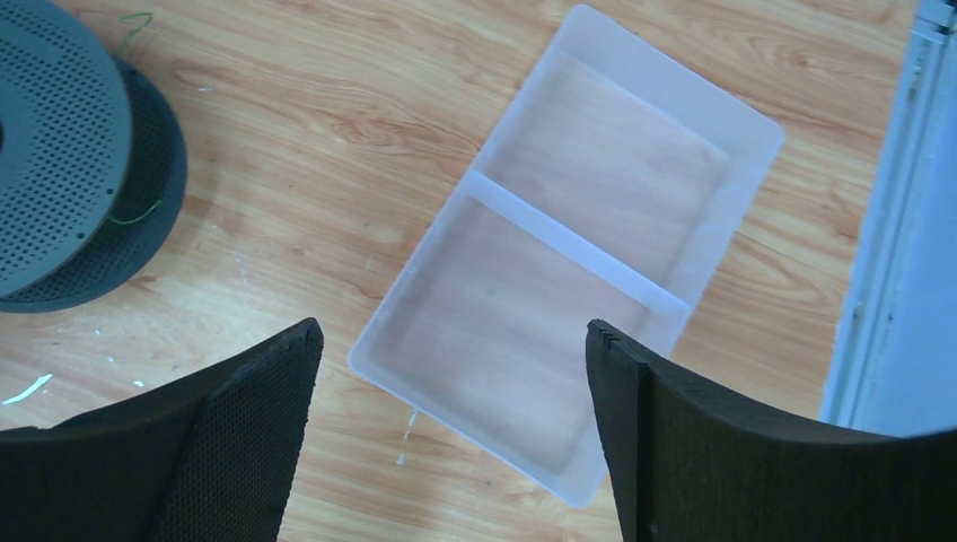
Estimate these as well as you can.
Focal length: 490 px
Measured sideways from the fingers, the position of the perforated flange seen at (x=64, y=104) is 0.24 m left.
